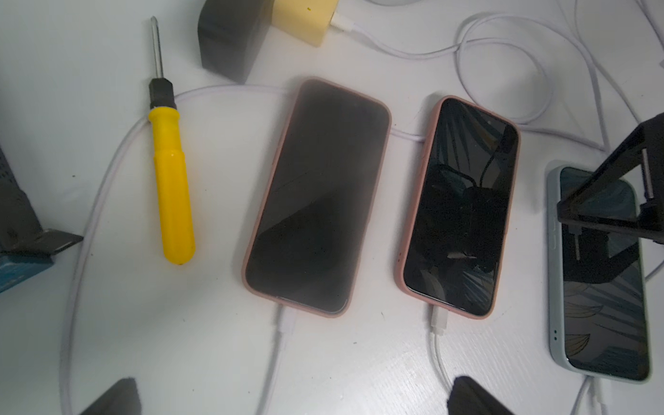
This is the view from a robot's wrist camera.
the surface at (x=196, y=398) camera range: 7 inches
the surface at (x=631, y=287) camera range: 11 inches
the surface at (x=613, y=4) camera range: 14 inches
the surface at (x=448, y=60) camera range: 11 inches
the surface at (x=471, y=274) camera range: 9 inches
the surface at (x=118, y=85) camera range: 8 inches
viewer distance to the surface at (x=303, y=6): 9 inches
